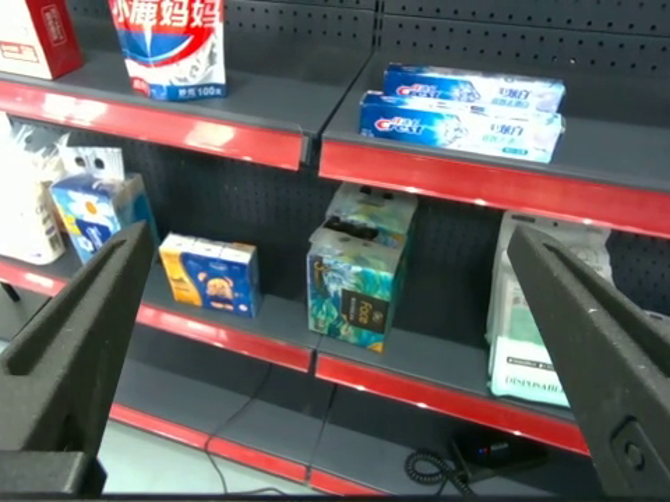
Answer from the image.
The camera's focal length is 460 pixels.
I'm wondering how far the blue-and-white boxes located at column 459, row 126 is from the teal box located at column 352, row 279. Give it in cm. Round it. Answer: 28 cm.
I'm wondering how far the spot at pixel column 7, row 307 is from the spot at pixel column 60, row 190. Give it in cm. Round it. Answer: 81 cm.
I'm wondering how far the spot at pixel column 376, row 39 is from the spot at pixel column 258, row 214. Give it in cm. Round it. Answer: 41 cm.
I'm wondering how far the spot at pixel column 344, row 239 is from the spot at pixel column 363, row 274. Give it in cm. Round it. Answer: 6 cm.
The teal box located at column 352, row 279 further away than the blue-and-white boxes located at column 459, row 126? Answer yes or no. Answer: Yes.
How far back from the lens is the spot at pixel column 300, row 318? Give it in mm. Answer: 809 mm.
